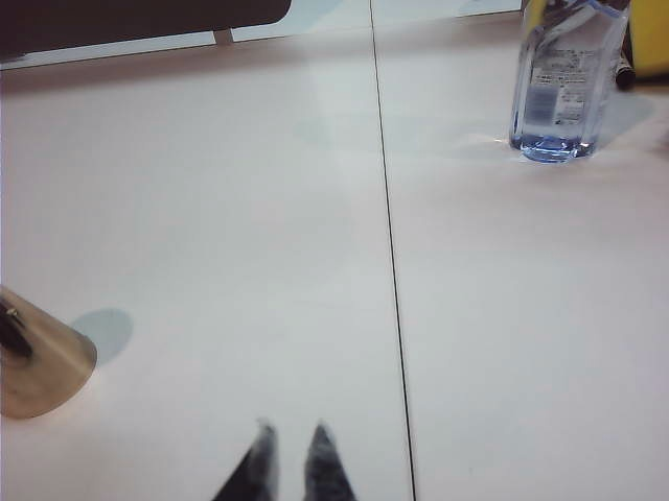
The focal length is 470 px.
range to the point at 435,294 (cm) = 26
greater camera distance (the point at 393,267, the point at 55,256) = point at 55,256
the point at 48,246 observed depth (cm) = 34
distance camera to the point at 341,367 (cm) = 23
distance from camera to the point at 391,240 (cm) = 30
